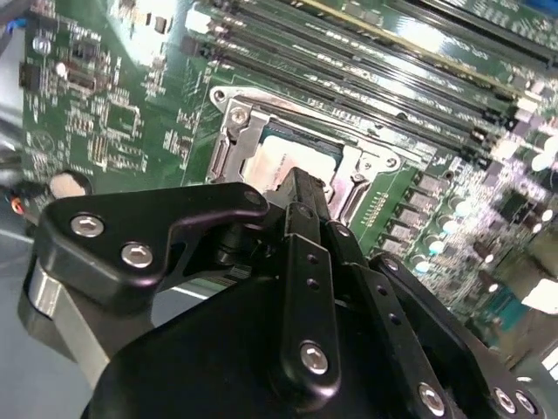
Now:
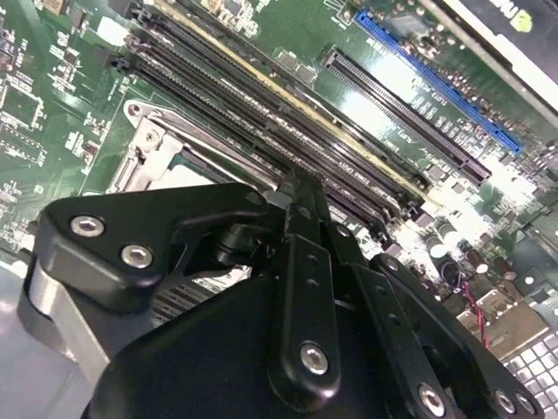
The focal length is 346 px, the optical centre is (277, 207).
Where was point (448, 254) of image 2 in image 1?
[549, 168]
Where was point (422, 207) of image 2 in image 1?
[515, 116]
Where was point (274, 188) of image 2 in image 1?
[358, 140]
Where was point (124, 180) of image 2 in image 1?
[220, 164]
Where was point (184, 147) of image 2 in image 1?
[270, 119]
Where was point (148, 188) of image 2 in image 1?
[243, 166]
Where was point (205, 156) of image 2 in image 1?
[291, 122]
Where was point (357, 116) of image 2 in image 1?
[429, 46]
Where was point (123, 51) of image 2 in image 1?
[207, 39]
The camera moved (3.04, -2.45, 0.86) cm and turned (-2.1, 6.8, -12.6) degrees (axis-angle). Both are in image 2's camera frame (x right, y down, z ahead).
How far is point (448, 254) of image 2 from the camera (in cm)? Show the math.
Match in image 1: (549, 168)
Lens distortion: small
Corrected for the turn = (549, 168) rotated by (2.1, -6.8, 12.6) degrees = (492, 210)
Shift in x = 492 - 448 = 44 px
Pixels from centre = 492 - 277 = 215 px
Depth = (focal length * move right - pixels from centre * move ahead) / shift = (346 * 3.04 - 215 * 0.86) / 44 = (1051.84 - 184.9) / 44 = 866.94 / 44 = 19.7 cm
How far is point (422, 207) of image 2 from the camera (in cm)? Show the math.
Match in image 1: (515, 116)
Lens distortion: small
Corrected for the turn = (515, 116) rotated by (2.1, -6.8, 12.6) degrees = (475, 156)
Shift in x = 475 - 422 = 53 px
Pixels from centre = 475 - 277 = 198 px
Depth = (focal length * move right - pixels from centre * move ahead) / shift = (346 * 3.04 - 198 * 0.86) / 53 = (1051.84 - 170.28) / 53 = 881.56 / 53 = 16.6 cm
